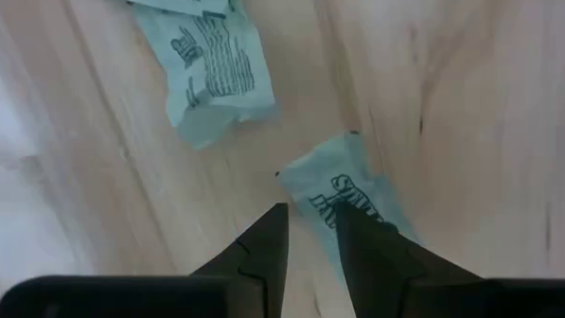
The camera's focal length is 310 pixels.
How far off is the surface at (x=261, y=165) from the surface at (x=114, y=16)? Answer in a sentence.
The direct distance between the surface at (x=114, y=16) and the surface at (x=261, y=165) works out to 0.072m.
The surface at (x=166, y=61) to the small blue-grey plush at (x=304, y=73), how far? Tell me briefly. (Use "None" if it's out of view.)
None
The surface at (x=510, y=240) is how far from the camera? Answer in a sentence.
Judging by eye, the surface at (x=510, y=240) is 0.121m from the camera.
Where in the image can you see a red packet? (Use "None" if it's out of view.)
None
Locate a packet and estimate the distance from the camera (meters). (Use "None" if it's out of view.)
(x=332, y=191), 0.113m
